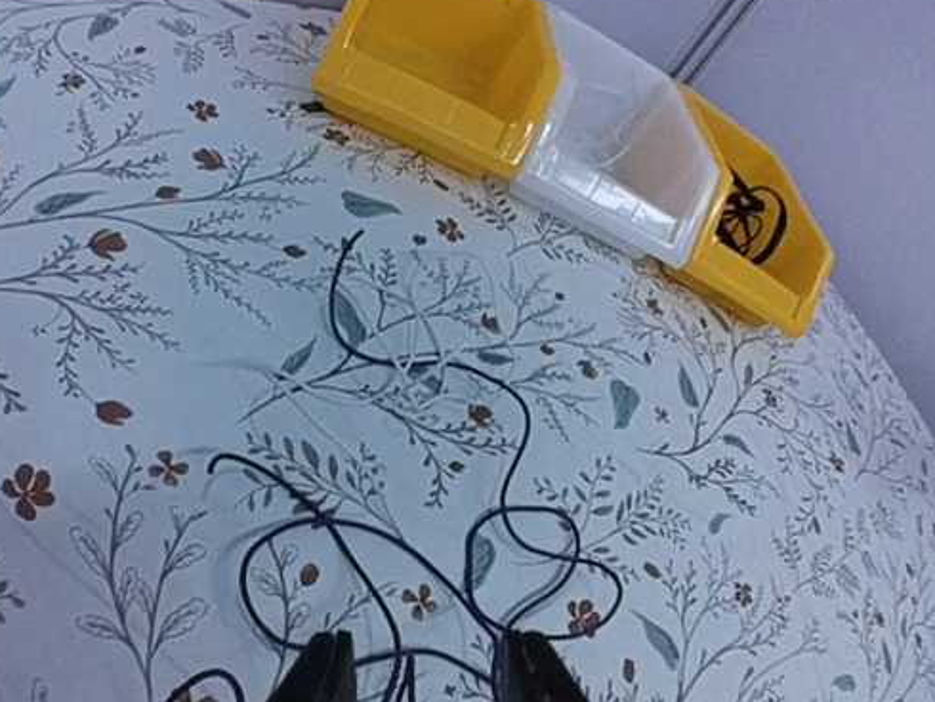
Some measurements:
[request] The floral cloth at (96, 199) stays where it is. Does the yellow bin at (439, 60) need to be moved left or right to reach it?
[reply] left
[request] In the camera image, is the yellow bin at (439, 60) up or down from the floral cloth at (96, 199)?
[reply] up
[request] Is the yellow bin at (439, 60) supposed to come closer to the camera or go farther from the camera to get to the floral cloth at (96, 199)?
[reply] closer
